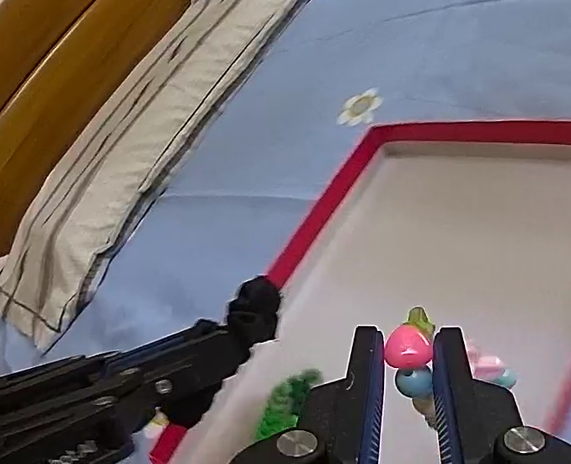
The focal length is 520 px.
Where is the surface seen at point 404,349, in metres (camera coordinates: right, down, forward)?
(0.027, 0.027, 0.117)

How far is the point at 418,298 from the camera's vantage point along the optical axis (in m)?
0.29

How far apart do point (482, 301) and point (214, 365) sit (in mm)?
143

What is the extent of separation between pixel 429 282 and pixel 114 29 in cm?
94.4

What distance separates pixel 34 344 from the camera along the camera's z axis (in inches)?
24.01

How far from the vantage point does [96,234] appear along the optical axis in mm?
622

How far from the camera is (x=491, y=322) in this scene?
24.6 centimetres

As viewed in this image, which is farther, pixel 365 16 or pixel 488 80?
pixel 365 16

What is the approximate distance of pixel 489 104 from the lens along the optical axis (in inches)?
13.72

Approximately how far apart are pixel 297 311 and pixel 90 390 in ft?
0.65

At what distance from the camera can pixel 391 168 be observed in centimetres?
37.7

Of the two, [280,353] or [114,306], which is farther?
[114,306]

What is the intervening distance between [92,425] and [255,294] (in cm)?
9.7

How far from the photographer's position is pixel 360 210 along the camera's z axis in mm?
372

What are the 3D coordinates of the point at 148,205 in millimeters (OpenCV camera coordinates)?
(-175, -32, 645)

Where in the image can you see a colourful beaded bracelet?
[409, 363]

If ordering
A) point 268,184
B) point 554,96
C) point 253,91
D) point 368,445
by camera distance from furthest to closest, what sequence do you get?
point 253,91 → point 268,184 → point 554,96 → point 368,445

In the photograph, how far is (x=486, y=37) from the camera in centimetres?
39.8
